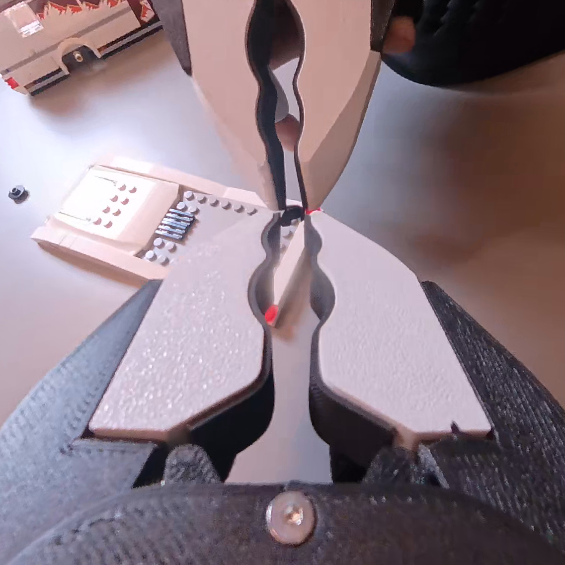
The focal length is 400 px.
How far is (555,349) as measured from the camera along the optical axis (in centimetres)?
15.4

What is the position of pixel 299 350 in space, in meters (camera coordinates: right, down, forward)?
(0.008, 0.028, 0.177)

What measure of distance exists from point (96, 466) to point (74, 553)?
0.013m

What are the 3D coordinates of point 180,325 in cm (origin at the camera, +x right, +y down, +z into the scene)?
(-2.1, 0.8, 8.5)

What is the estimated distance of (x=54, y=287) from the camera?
8.78 inches

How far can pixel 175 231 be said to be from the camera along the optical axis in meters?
0.211

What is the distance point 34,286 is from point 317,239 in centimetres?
18.7

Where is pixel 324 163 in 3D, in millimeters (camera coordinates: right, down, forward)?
(15, -41, 133)

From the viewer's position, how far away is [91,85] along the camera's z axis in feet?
0.999

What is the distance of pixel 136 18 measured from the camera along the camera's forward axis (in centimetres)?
30.7

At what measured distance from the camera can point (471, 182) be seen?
0.634 ft

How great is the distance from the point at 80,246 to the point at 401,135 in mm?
186

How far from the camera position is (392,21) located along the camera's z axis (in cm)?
12.5

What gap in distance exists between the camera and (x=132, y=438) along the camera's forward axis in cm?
6.6

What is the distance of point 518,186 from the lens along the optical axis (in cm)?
18.6

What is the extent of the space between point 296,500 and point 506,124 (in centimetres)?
22.0
